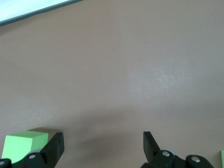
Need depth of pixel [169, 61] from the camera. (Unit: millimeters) Pixel [169, 61] sits about 324 millimeters away.
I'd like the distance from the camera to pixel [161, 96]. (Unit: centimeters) It's 31.6 centimeters away.
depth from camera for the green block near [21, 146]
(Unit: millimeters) Its depth is about 275 millimeters.
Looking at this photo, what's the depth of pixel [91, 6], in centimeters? The camera is 36.0 centimeters from pixel [91, 6].
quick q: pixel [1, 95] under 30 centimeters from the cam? No
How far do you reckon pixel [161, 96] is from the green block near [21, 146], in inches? Around 12.6 inches.
